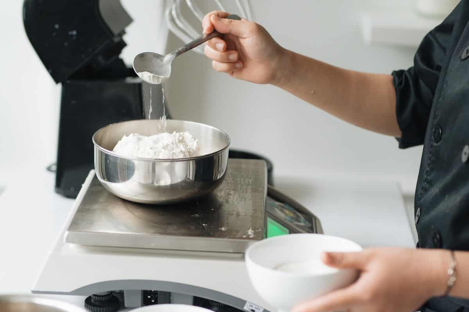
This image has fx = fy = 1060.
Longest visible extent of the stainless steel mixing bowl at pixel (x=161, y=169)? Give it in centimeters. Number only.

15

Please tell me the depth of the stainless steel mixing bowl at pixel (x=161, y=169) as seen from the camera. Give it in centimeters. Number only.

118

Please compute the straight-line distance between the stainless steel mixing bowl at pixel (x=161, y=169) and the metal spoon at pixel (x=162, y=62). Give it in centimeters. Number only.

21

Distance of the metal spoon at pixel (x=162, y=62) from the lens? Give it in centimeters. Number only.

133

